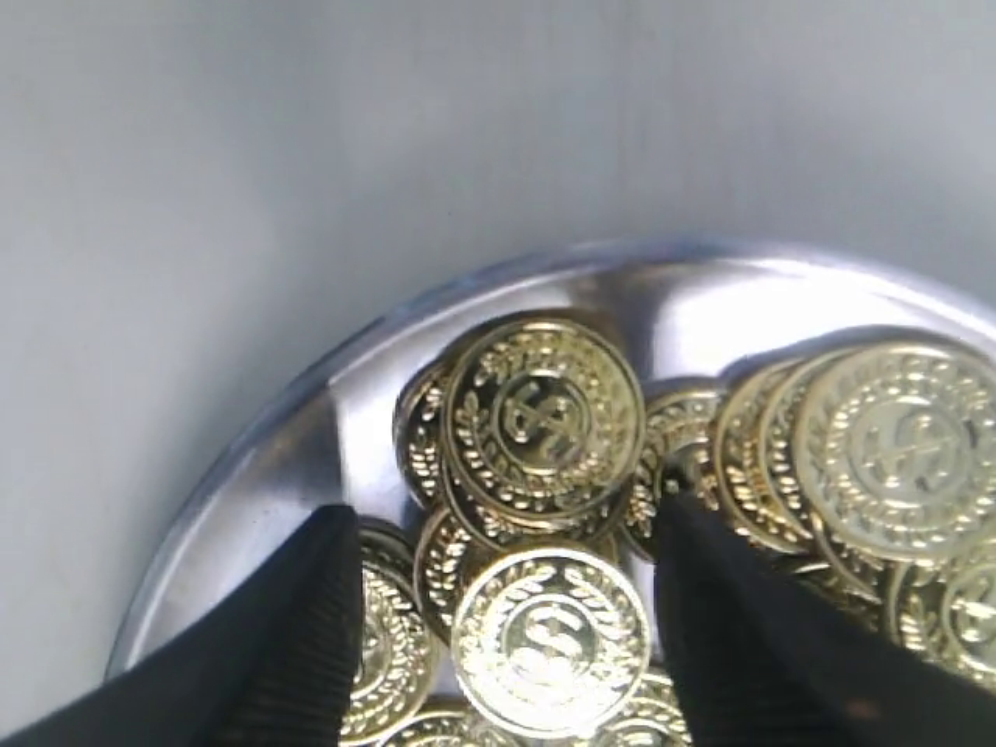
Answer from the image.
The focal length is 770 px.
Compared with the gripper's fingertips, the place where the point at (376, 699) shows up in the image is lower.
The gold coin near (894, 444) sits 64 millimetres from the gripper's fingertips.
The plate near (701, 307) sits 52 millimetres from the gripper's fingertips.
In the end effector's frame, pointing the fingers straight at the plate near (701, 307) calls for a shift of 33 millimetres to the right and 34 millimetres up.
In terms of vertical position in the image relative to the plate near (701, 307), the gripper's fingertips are further down.
